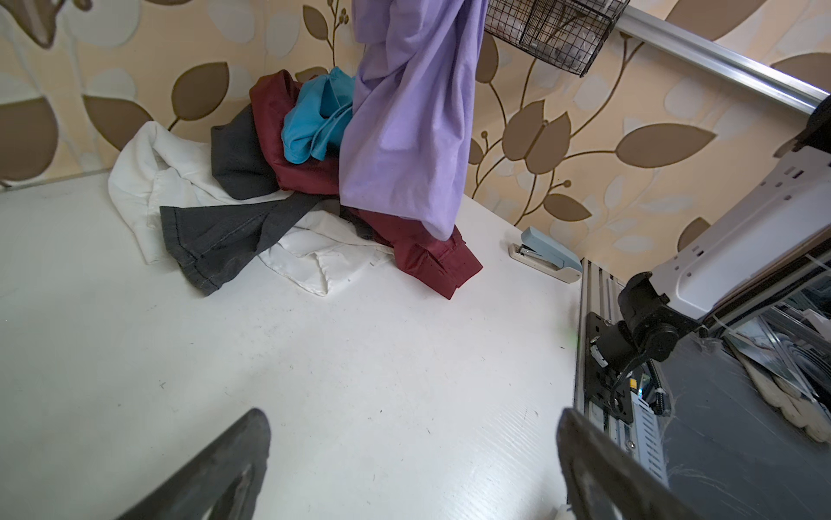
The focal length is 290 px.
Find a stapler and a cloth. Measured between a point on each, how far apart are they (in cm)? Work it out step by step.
Stapler: pixel (541, 251), depth ≈ 59.6 cm
Cloth: pixel (405, 147), depth ≈ 33.0 cm
Gap across the image ≈ 29.1 cm
Depth gap = 59.6 − 33.0 = 26.6 cm
Distance = √(gap across the image² + depth gap²) = √(29.1² + 26.6²) = 39.4 cm
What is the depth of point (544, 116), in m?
0.66
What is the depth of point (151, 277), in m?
0.33
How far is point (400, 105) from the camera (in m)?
0.31
